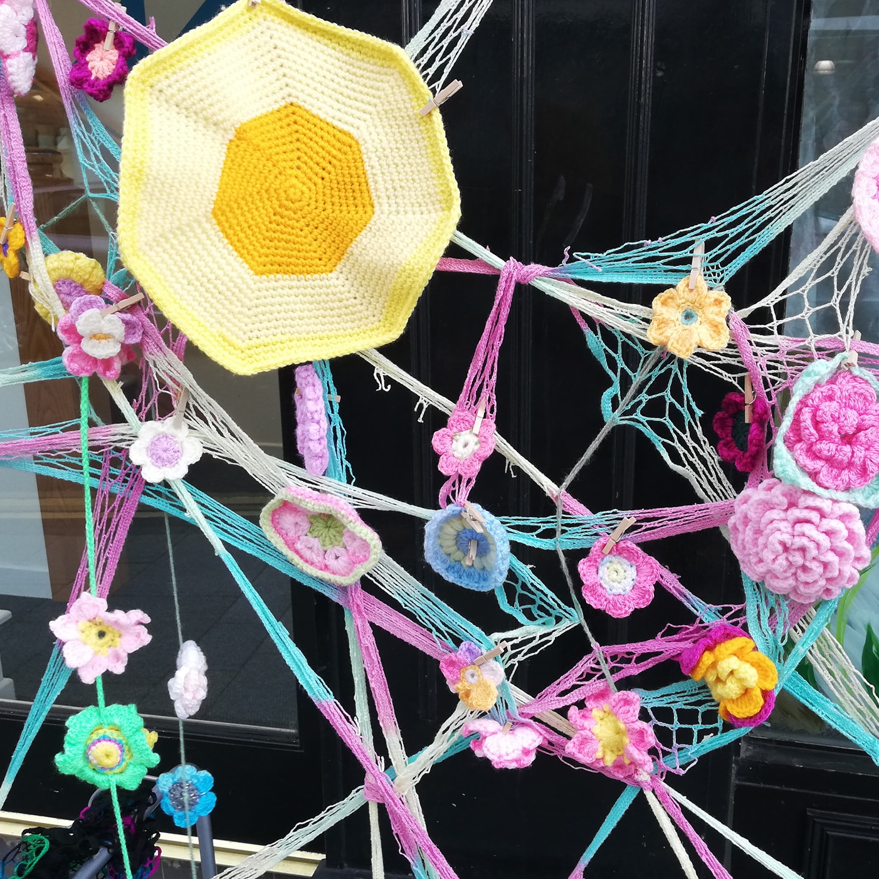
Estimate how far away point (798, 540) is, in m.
0.71
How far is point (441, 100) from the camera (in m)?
0.72
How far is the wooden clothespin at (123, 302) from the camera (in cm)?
78.2
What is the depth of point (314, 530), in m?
0.86
